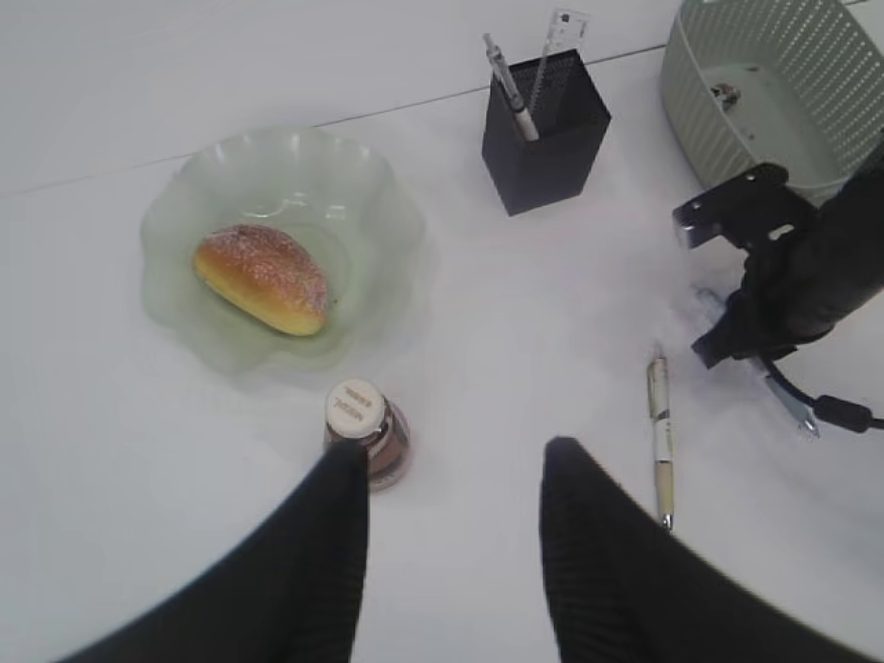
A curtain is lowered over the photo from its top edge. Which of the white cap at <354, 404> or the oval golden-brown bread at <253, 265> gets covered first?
The oval golden-brown bread.
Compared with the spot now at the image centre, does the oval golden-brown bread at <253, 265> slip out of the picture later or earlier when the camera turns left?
Later.
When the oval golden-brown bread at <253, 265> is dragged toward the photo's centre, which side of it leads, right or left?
Right.
